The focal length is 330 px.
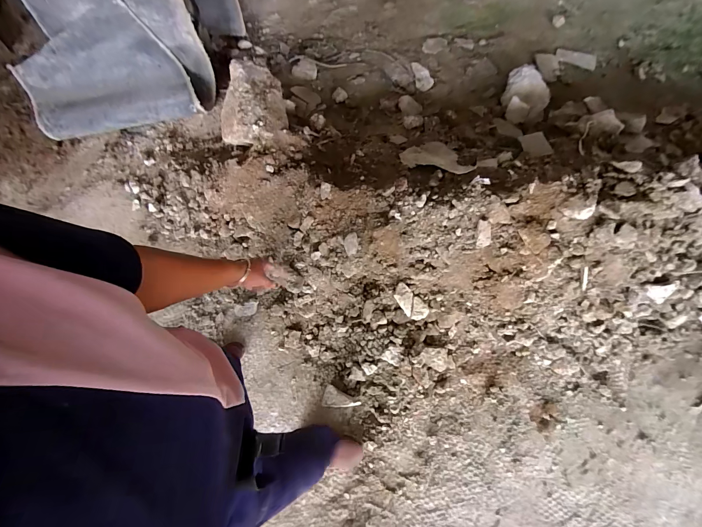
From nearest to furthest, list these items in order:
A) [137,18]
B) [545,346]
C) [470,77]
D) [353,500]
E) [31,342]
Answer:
[31,342], [353,500], [545,346], [137,18], [470,77]

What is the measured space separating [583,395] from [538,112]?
1.328 metres

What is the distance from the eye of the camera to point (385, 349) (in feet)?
4.060

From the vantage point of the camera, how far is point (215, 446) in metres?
0.304

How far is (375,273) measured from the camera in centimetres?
128.0

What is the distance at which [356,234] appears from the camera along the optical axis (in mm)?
1279

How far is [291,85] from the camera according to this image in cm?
181.9

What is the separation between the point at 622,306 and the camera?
128.3 cm

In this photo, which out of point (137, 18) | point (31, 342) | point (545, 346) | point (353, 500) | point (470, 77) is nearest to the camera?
point (31, 342)

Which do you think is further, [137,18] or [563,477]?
[137,18]

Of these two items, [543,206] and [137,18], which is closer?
[543,206]

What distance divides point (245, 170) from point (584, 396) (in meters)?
1.632

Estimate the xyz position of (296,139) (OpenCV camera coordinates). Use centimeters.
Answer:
(-24.8, -55.8, 148.2)

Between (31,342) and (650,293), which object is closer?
(31,342)

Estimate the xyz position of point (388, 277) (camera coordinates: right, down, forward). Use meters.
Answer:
(0.147, 0.055, 1.280)

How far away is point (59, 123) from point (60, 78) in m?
0.222

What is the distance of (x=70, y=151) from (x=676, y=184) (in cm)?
273.1

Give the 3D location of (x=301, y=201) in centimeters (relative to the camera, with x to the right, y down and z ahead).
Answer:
(-20.4, -25.5, 135.0)

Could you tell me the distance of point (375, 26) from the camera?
2.043 meters

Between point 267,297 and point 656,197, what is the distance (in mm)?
1533

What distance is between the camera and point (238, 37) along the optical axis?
5.954ft

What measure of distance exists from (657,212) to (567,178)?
1.254 feet

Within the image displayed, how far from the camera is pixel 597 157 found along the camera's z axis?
145.3cm
